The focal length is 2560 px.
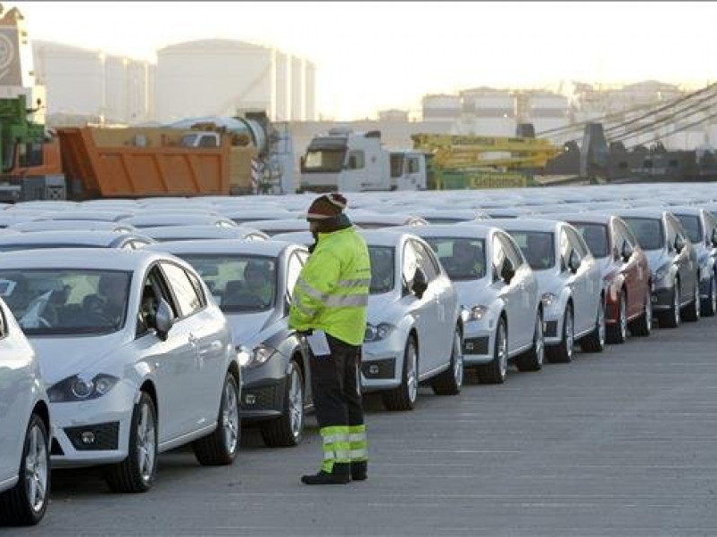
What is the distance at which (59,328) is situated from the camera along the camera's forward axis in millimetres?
14439

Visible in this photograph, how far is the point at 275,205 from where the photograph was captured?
41251mm

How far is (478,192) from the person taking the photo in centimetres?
6618

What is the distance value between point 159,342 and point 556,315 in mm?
11674

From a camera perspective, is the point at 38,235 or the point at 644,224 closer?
the point at 38,235

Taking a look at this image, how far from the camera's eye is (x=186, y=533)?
12165mm

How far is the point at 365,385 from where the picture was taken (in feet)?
64.0

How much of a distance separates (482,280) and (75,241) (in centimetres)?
437

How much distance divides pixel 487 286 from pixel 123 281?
8958 millimetres

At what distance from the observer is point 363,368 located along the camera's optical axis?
1955 cm

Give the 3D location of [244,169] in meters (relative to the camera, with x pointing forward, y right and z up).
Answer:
(72.13, -3.22, 2.78)

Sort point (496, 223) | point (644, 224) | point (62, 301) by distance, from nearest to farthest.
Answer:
point (62, 301) → point (496, 223) → point (644, 224)

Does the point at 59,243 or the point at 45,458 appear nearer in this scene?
the point at 45,458

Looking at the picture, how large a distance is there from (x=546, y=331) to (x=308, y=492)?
12025 millimetres

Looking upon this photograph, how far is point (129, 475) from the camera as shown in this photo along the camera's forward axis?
13.9 m

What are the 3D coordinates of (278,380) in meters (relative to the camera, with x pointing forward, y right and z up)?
(16.69, -0.52, -0.73)

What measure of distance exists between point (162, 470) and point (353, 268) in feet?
6.50

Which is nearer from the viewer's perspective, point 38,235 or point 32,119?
point 38,235

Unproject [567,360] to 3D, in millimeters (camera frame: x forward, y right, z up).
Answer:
(26061, 2128, -941)

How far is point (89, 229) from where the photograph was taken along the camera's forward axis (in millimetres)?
26221

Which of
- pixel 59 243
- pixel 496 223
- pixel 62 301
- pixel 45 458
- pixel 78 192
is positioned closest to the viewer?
pixel 45 458

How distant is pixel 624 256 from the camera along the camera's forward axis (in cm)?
2984

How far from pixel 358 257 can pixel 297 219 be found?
13.1 meters
